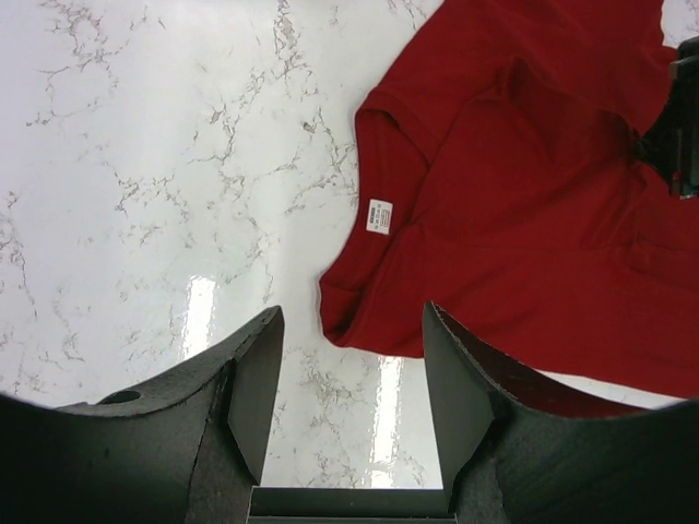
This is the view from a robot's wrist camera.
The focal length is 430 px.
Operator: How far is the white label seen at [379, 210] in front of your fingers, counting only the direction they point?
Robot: 17.4 centimetres.
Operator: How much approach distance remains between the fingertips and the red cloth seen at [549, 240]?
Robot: About 17.2 centimetres.
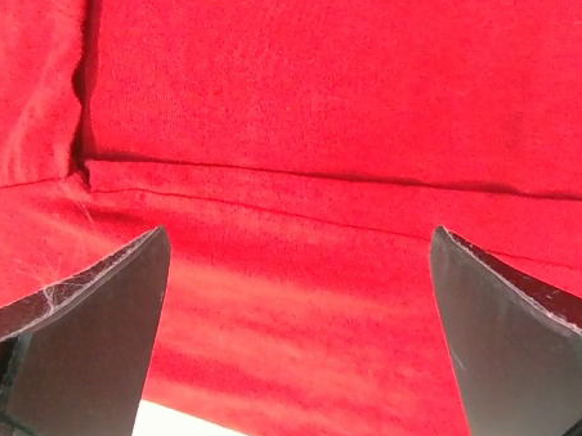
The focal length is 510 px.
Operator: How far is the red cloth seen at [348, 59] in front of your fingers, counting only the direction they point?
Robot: 8.7 centimetres.
